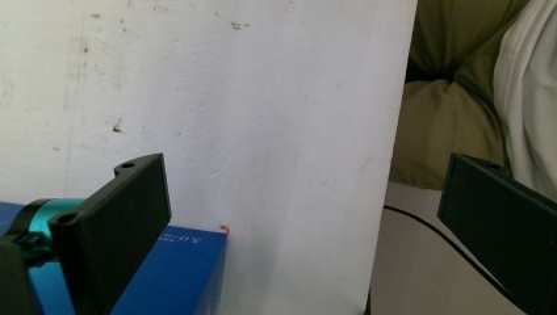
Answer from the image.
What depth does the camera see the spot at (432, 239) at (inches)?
approx. 37.9 inches
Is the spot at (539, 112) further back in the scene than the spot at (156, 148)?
yes
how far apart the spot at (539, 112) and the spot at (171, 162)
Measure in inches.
approx. 15.4 inches
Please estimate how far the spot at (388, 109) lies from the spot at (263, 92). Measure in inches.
approx. 4.6 inches
